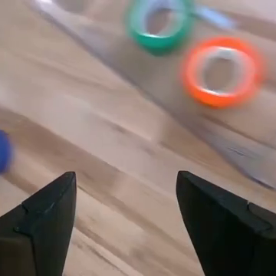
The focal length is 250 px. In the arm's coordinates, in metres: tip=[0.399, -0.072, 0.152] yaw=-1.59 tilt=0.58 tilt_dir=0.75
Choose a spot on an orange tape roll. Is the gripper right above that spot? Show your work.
Orange tape roll: pixel (224, 70)
Where the gripper would land: (182, 163)
Error right in the image ~ 0.040 m
Error up in the image ~ 0.091 m
Image right, in the arm's axes = (cos(yaw), sin(yaw)) = (cos(-1.59), sin(-1.59)) = (-0.019, -1.000)
Image up, in the arm's axes = (-sin(yaw), cos(yaw)) = (1.000, -0.019)
Move = error right * image right + error up * image up = 0.040 * (-0.019, -1.000) + 0.091 * (1.000, -0.019) = (0.090, -0.042) m
Goal = tip + move = (0.399, -0.072) + (0.090, -0.042) = (0.489, -0.114) m
Length of the move = sqrt(0.090**2 + (-0.042)**2) = 0.099 m
Lined up (within 0.02 m)? 0.099 >= 0.02, so no
